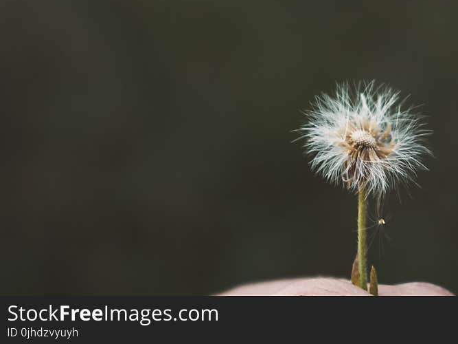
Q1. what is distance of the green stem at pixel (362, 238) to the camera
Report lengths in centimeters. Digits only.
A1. 18.1

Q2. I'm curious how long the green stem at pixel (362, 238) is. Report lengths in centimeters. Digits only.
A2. 2.0

